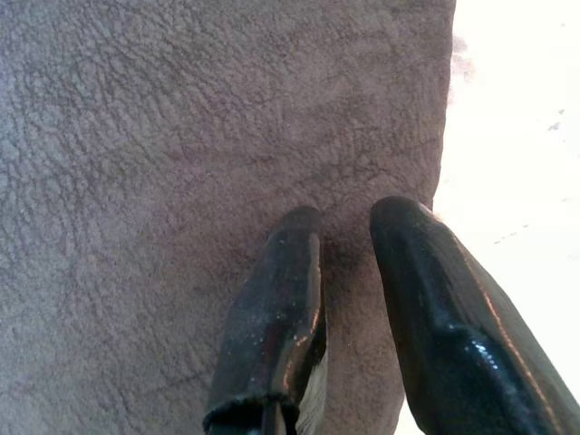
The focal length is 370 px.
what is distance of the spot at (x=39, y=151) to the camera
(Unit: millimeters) roughly 101 mm
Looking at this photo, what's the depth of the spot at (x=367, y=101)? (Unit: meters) roughly 0.119 m
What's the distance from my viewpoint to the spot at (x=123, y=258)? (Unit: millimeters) roughly 101 mm
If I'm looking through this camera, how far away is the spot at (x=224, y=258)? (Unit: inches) roughly 4.1 in
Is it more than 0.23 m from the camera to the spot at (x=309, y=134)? no
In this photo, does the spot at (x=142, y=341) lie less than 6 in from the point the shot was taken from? yes
